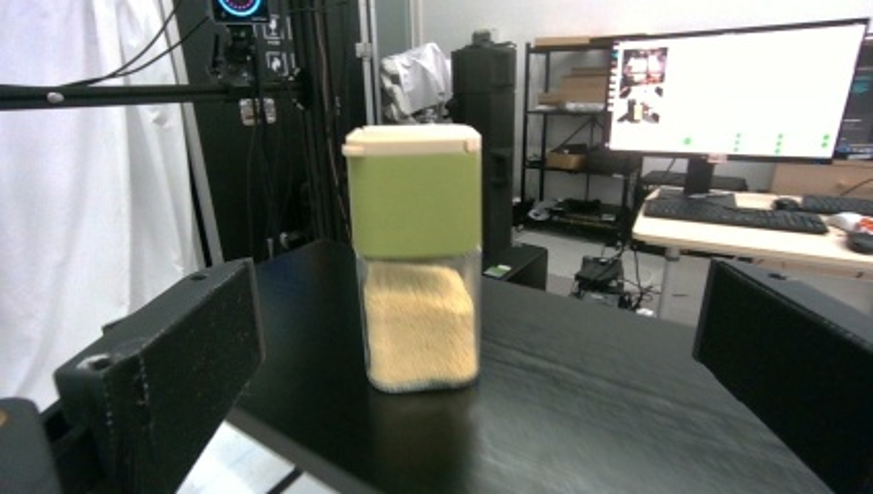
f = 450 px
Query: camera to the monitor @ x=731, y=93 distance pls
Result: 49.5 inches.
